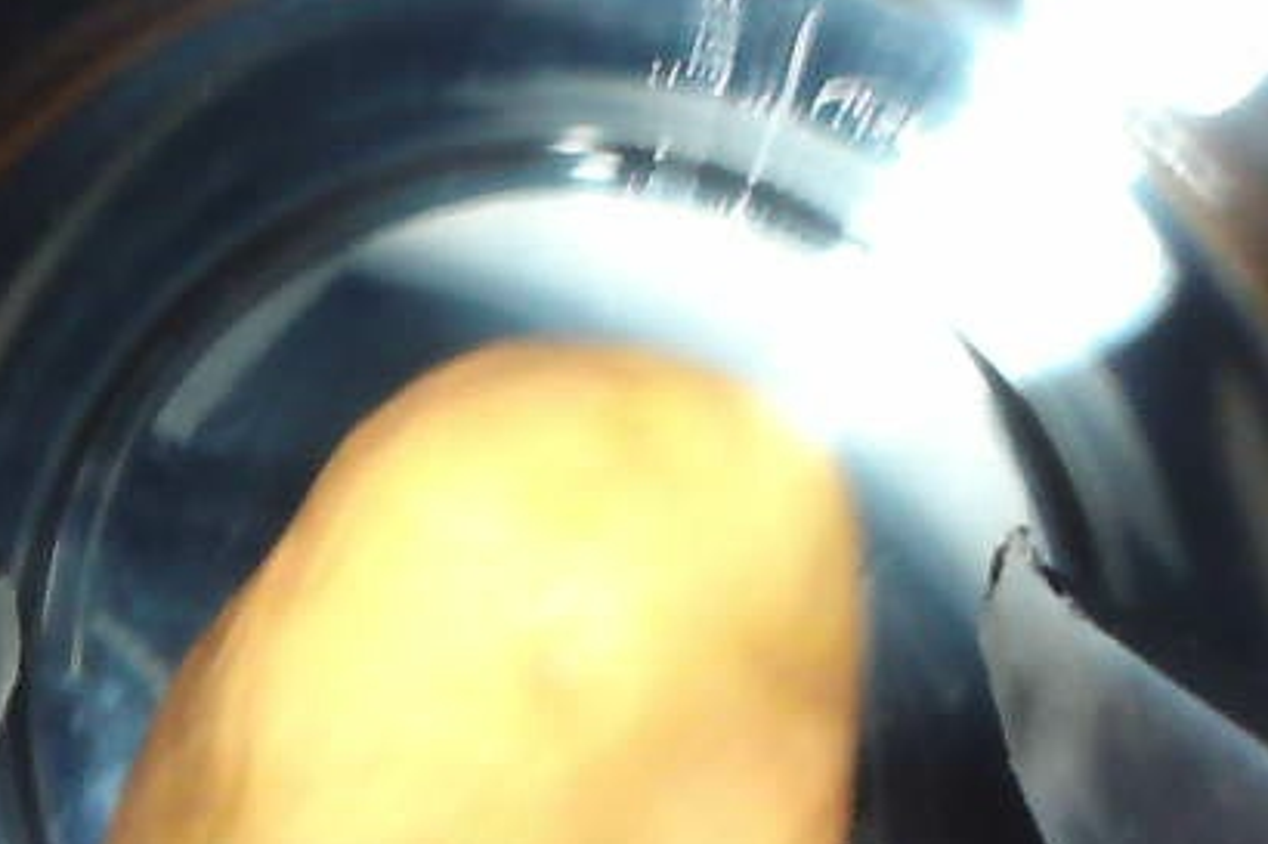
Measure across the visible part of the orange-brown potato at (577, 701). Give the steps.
Real size: about 5.9 cm
Edges: (165, 701), (858, 701)
Size in pixels = 858 - 165 = 693 px
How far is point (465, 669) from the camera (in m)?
0.104
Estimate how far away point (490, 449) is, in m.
0.111
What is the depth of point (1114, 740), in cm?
9.7
